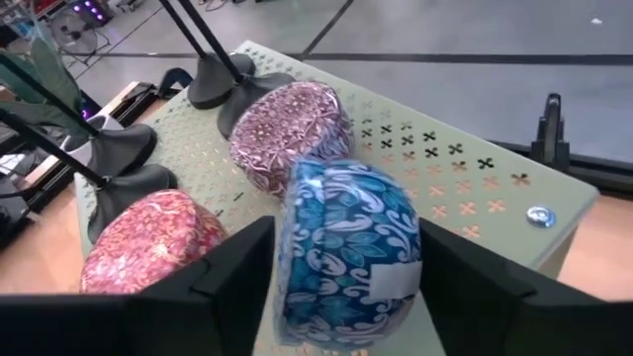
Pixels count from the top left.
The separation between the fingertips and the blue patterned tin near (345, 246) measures 0.03 metres.
